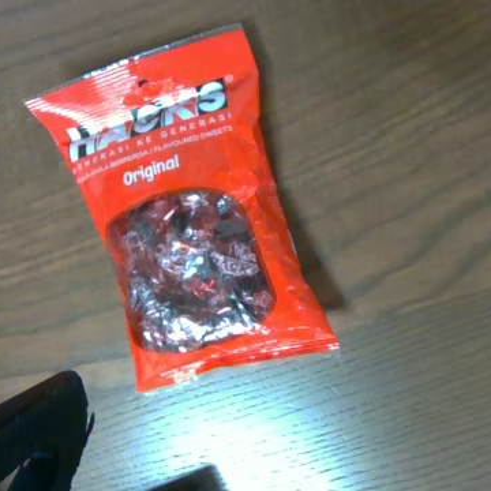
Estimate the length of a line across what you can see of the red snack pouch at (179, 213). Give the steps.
Physical size: about 16.2 cm
Endpoints: (132, 57), (226, 366)
Apparent size = sqrt((226 - 132)^2 + (366 - 57)^2) = 323 px
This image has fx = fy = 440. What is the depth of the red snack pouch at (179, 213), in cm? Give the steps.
Distance from the camera = focal length * physical size / apparent size = 440 * 16.2 / 323 = 22.1 cm
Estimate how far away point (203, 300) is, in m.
0.215
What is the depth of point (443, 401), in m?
0.236
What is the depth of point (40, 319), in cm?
25.7
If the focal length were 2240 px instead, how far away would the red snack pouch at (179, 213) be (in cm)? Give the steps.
Distance from the camera = focal length * physical size / apparent size = 2240 * 16.2 / 323 = 112.3 cm
